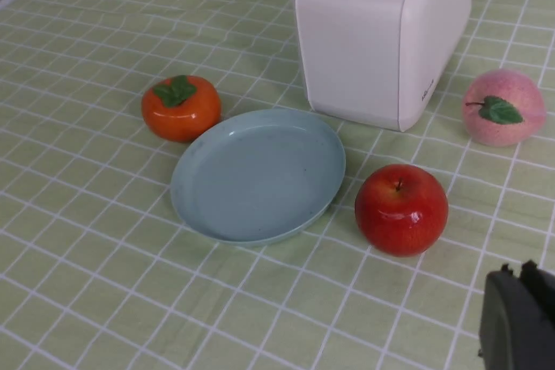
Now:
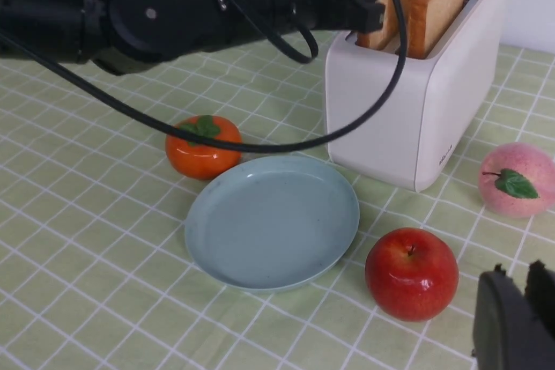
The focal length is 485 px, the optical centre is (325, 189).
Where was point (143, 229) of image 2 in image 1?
[129, 197]
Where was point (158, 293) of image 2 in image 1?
[151, 256]
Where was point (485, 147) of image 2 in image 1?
[468, 80]
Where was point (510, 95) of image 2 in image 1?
[489, 27]
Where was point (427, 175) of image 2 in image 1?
[410, 112]
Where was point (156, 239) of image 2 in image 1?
[144, 206]
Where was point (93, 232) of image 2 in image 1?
[79, 205]
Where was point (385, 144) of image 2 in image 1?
[364, 83]
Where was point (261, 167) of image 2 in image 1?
[243, 124]
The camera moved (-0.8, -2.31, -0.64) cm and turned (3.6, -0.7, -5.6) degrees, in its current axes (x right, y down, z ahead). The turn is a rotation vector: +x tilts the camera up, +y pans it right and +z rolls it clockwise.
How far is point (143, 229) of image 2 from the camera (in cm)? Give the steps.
Match in image 1: (129, 197)
Lens distortion: small
With the camera's turn undone = (129, 197) rotated by (-3.6, 0.7, 5.6) degrees = (134, 209)
Disparity in y = 209 − 229 = -20 px
Pixels from centre = 209 − 189 = 20 px
Depth = (focal length × move down − pixels from centre × move ahead) / disparity = (485 × (-2.31) − 20 × (-0.64)) / (-20) = (-1120.35 − (-12.8)) / (-20) = -1107.55 / (-20) = 55.4 cm
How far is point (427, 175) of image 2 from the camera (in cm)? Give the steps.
Match in image 1: (410, 112)
Lens distortion: small
With the camera's turn undone = (410, 112) rotated by (-3.6, 0.7, 5.6) degrees = (421, 152)
Disparity in y = 152 − 175 = -23 px
Pixels from centre = 152 − 189 = -37 px
Depth = (focal length × move down − pixels from centre × move ahead) / disparity = (485 × (-2.31) − (-37) × (-0.64)) / (-23) = (-1120.35 − 23.68) / (-23) = -1144.03 / (-23) = 49.7 cm
